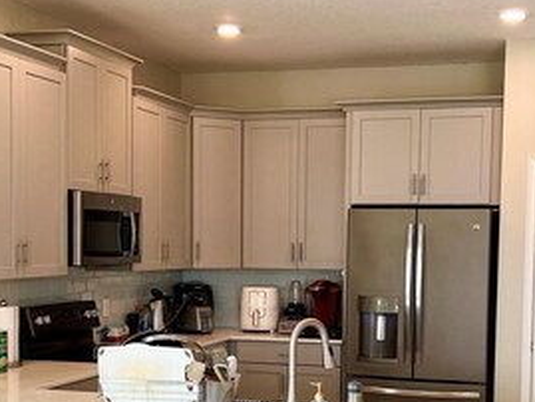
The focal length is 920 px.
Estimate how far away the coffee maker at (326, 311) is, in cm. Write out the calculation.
Opposite edges: (332, 279), (332, 336)
Physical span ~ 38.1 cm
Span in pixels = 336 - 279 = 57 px
Depth = focal length * physical span / span in pixels = 920 * 38.1 / 57 = 614.9 cm
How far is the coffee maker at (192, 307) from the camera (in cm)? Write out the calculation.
Opposite edges: (193, 280), (193, 333)
Physical span ~ 36.5 cm
Span in pixels = 333 - 280 = 53 px
Depth = focal length * physical span / span in pixels = 920 * 36.5 / 53 = 633.6 cm
